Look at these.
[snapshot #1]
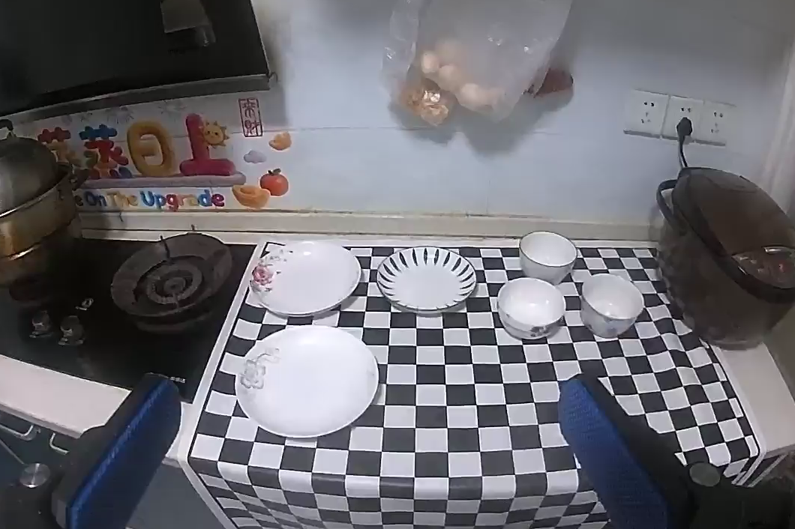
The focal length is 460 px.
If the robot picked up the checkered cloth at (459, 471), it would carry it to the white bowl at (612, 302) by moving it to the right in the frame.
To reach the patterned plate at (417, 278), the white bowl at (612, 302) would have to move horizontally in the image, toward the left.
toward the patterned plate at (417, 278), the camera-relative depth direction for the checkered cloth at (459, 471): farther
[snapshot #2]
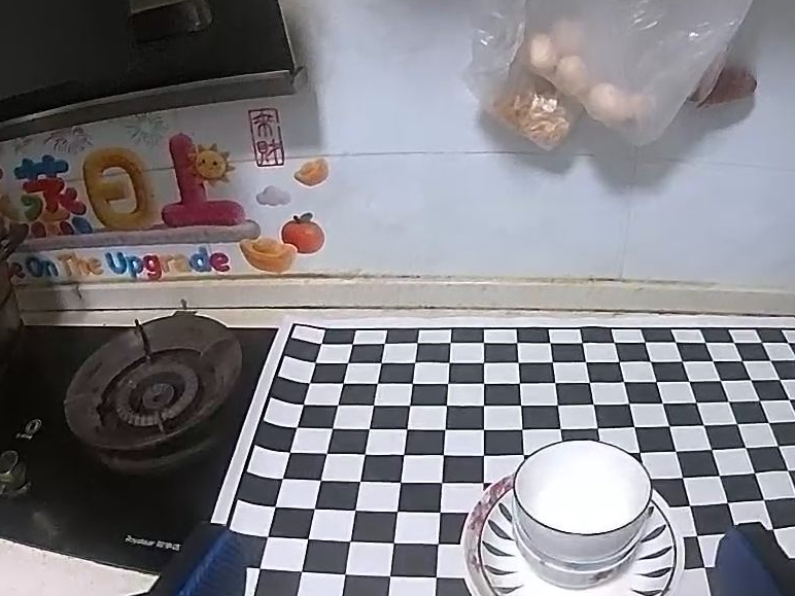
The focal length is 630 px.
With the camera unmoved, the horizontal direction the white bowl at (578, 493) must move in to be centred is left.
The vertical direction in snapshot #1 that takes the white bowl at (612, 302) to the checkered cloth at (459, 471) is down.
